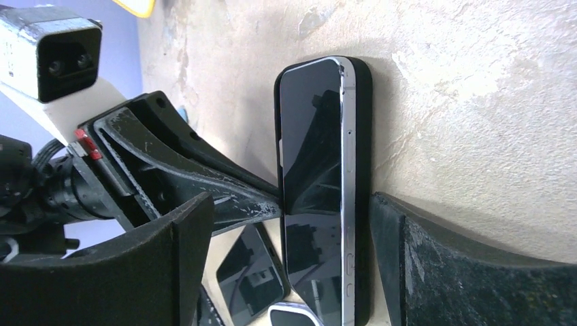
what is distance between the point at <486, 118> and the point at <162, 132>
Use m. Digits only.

0.182

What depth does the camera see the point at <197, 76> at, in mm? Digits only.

335

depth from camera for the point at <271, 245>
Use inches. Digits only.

9.7

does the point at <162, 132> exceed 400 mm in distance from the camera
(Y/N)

N.

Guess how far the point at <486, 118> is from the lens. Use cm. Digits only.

10.4

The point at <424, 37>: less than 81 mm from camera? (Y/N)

N.

